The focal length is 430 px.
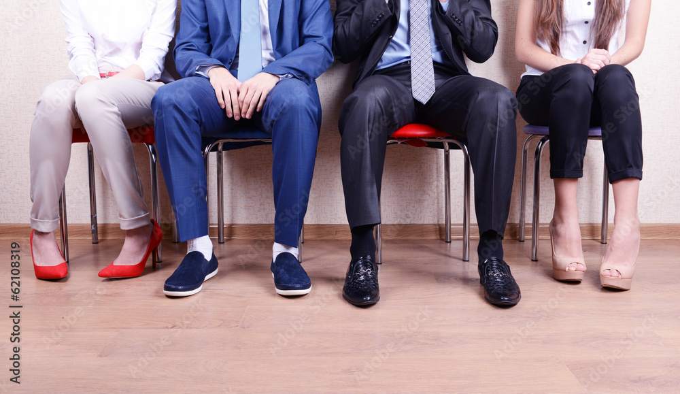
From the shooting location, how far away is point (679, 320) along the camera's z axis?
1013 mm

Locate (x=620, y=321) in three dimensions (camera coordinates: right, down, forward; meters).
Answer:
(0.65, 0.29, 1.00)

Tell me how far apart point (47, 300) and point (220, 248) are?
0.66 m

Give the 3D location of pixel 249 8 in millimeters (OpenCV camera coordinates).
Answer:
(-306, -641, 1460)

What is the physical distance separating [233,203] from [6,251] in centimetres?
89

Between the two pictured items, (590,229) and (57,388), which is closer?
(57,388)

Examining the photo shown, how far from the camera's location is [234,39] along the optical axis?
1.43 m

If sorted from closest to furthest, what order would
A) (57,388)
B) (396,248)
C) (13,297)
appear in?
1. (57,388)
2. (13,297)
3. (396,248)

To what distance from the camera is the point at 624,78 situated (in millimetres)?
1225

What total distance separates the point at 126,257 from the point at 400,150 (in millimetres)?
1140

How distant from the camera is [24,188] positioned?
6.23ft

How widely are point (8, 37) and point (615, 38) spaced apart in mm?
2368

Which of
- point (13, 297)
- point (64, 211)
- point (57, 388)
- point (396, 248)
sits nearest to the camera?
point (57, 388)

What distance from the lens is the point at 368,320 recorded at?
1014 mm

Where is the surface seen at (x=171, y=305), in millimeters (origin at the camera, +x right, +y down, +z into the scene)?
(-435, 280, 1105)

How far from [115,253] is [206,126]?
0.75 meters

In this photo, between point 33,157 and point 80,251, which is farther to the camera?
point 80,251

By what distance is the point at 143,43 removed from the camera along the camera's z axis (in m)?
1.50

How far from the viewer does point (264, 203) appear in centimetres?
190

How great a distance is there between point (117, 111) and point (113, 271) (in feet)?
1.59

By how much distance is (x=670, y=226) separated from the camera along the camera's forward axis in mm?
1903

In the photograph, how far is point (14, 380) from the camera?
766 mm

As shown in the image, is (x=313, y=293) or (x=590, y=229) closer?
(x=313, y=293)
